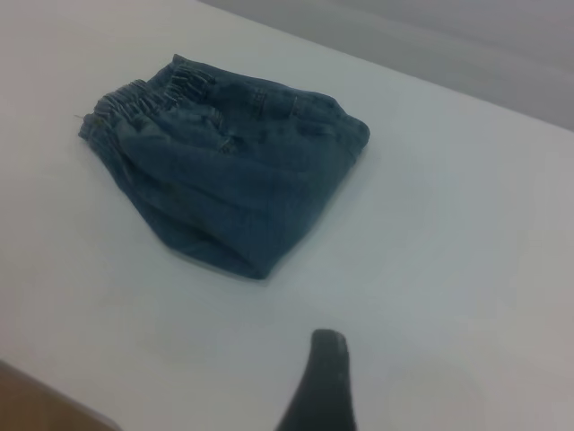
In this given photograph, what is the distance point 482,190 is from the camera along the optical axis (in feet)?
2.068

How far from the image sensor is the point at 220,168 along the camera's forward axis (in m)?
0.530

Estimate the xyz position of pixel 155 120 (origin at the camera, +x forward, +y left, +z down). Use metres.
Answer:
(0.582, 0.135, -0.107)

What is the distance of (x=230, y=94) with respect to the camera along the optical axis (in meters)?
0.615

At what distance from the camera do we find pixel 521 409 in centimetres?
46.4

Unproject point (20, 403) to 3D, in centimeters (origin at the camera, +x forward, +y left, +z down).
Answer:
(41.7, 19.9, 13.8)

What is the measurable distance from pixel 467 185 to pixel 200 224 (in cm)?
32.0

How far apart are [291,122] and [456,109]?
10.20 inches

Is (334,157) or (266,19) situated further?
(266,19)

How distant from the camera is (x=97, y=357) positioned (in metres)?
0.446

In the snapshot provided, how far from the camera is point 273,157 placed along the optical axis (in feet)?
1.840

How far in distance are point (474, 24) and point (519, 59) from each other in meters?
0.080

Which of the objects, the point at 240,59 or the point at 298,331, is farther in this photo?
the point at 240,59

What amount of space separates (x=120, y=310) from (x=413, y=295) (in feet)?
0.886

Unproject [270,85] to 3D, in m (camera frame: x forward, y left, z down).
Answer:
(0.629, 0.014, -0.156)

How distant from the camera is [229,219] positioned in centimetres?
50.7

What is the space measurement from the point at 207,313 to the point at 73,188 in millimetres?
202

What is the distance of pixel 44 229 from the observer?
0.523 meters

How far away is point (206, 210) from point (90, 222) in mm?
120

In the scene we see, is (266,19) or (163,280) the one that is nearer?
(163,280)

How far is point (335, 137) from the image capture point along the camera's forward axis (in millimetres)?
589
